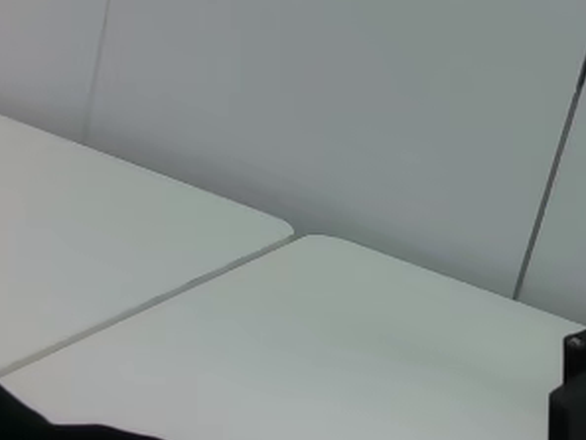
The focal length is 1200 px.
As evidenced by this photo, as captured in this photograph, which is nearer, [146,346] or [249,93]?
[146,346]

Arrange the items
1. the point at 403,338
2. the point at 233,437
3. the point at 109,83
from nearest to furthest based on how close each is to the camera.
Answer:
the point at 233,437 → the point at 403,338 → the point at 109,83

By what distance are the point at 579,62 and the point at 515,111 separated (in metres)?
0.053

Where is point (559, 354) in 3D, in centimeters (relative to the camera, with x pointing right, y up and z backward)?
(16.8, -8.5, -75.8)

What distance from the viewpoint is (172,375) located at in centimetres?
60.6

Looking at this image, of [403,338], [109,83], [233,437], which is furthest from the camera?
[109,83]

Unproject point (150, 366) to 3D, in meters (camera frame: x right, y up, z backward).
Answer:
(-0.072, -0.074, -0.610)

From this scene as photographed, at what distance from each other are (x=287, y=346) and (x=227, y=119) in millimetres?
263

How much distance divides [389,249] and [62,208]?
235 mm

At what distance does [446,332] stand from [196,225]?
0.616ft

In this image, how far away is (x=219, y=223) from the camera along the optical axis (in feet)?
2.734

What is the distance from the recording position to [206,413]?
0.577 m

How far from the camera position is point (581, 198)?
802mm

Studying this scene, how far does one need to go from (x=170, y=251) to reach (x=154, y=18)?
0.699 ft

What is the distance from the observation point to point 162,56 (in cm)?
89.4

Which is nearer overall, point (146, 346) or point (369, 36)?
point (146, 346)

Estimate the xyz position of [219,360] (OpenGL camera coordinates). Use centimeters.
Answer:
(-3.9, -7.4, -63.7)

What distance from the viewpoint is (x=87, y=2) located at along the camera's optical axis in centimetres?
90.6

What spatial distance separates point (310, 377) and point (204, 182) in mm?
300

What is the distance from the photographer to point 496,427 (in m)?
0.637

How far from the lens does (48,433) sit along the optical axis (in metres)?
0.505

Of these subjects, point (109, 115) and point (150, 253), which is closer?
point (150, 253)

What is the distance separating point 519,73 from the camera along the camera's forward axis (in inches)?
31.34
